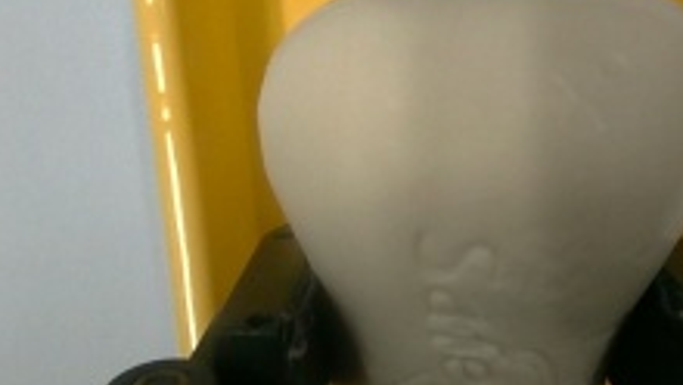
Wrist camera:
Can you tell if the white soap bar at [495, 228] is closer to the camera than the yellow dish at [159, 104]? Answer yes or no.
Yes
